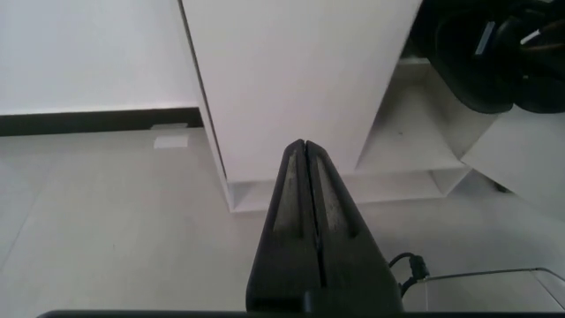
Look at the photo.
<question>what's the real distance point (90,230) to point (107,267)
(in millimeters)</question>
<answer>83</answer>
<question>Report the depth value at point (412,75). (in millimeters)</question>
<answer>562</answer>
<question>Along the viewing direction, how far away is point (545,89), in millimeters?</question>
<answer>331</answer>
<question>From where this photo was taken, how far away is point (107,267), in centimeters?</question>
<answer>46.1</answer>
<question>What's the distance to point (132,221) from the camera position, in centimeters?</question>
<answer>51.3</answer>
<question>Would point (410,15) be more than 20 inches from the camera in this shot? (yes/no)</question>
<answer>No</answer>
